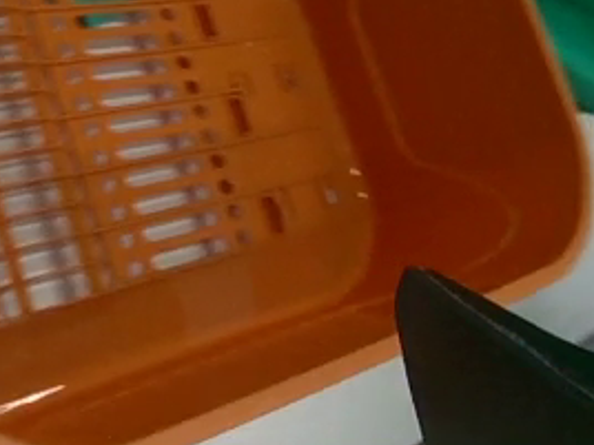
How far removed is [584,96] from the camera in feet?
1.820

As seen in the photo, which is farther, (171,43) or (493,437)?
(171,43)

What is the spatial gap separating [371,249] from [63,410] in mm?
230

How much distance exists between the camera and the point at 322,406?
0.541m

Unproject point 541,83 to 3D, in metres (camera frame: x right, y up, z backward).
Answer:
(0.127, 0.074, -0.482)

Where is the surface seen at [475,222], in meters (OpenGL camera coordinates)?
(0.096, 0.001, -0.504)

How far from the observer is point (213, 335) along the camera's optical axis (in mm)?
475

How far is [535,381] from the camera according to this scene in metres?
0.104

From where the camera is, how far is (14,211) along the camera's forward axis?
1.383 ft

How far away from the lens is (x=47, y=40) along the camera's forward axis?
45.9 centimetres

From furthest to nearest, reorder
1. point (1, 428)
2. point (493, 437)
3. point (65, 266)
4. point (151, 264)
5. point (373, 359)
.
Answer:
point (151, 264) > point (65, 266) > point (1, 428) > point (373, 359) > point (493, 437)

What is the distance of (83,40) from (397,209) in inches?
8.54

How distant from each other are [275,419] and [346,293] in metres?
0.086

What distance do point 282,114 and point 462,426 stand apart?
0.435 metres

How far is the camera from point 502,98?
49.7 cm

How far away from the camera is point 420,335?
14.5 centimetres

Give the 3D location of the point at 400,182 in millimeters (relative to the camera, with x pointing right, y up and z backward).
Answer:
(61, 25, -550)

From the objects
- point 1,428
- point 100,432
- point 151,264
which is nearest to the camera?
point 100,432

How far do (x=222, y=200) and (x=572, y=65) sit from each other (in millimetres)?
226

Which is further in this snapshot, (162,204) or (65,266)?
(162,204)

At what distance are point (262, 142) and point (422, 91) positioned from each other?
0.098 m

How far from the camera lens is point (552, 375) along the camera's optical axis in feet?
0.335

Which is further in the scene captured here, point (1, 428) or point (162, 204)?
point (162, 204)
